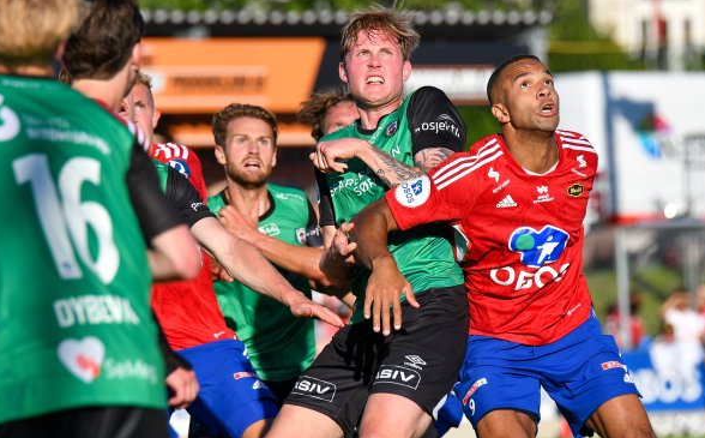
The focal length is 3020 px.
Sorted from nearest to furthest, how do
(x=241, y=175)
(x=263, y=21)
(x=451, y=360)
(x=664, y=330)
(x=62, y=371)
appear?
(x=62, y=371), (x=451, y=360), (x=241, y=175), (x=664, y=330), (x=263, y=21)

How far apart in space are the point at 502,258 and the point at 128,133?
490cm

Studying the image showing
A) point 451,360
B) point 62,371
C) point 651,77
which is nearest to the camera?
point 62,371

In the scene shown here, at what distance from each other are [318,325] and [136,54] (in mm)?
27083

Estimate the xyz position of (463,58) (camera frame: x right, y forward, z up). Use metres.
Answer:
(1.81, 49.42, 2.62)

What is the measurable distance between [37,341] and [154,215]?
30.3 inches

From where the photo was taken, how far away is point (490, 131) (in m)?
60.8

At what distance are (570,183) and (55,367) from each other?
568cm

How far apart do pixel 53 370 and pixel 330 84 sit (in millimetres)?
39622

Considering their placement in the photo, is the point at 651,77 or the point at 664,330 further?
the point at 651,77

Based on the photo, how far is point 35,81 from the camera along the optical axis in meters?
8.66

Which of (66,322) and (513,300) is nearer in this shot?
(66,322)

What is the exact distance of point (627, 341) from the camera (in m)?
42.0

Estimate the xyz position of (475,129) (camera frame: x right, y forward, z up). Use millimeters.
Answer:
(2469, 60757, 1807)

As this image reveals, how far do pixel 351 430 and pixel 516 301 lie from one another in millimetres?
1282

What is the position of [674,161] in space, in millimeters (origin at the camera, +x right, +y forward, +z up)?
(6135, 57621, 1097)

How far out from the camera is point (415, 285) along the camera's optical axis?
1312 centimetres

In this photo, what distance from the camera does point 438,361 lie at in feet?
41.5

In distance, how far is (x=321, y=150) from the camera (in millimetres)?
12854

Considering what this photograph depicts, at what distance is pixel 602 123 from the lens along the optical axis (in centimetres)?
5653

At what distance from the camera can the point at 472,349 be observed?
13.7 metres

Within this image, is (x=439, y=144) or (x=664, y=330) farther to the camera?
(x=664, y=330)

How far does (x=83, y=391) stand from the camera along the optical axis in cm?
817
